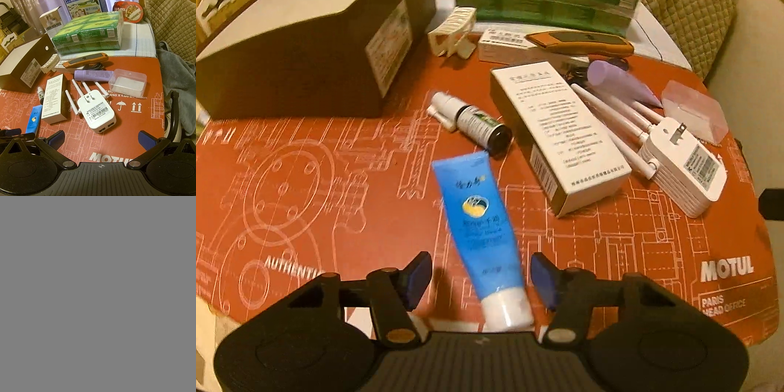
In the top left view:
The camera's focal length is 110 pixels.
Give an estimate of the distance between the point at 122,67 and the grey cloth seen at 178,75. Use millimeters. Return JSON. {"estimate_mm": 403}
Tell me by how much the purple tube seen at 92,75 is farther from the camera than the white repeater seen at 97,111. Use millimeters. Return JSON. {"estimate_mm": 70}
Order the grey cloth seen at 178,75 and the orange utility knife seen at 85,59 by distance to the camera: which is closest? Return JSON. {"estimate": "orange utility knife"}
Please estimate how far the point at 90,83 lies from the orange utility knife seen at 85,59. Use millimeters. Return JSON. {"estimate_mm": 76}
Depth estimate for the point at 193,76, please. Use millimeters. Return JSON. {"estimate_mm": 524}
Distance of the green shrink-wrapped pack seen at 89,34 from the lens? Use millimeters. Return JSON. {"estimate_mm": 348}
